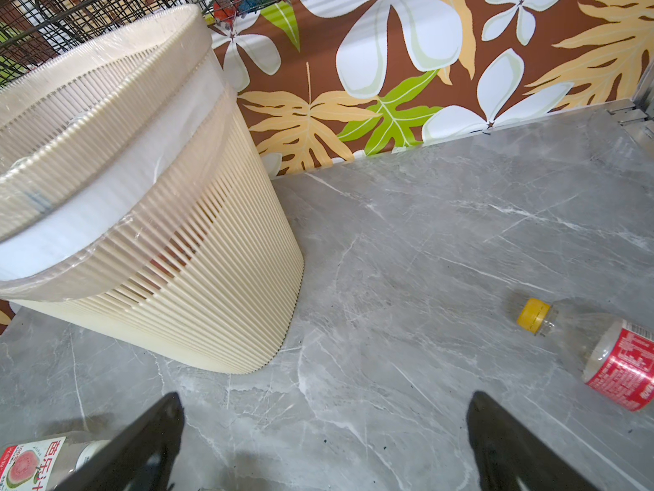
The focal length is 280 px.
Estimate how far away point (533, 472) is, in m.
0.065
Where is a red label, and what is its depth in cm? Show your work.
Location: (631, 376)
Edge pixels: (614, 401), (652, 341)
Apparent size = sqrt((652 - 614)**2 + (401 - 341)**2) = 71 px
Actual size ~ 5.2 cm
Depth = focal length * actual size / apparent size = 280 * 5.2 / 71 = 20.5 cm
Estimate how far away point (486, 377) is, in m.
0.286
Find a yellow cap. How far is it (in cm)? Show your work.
Location: (536, 308)
Edge pixels: (525, 329), (540, 301)
Apparent size = sqrt((540 - 525)**2 + (329 - 301)**2) = 32 px
Actual size ~ 2.9 cm
Depth = focal length * actual size / apparent size = 280 * 2.9 / 32 = 25.4 cm
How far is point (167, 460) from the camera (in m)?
0.087
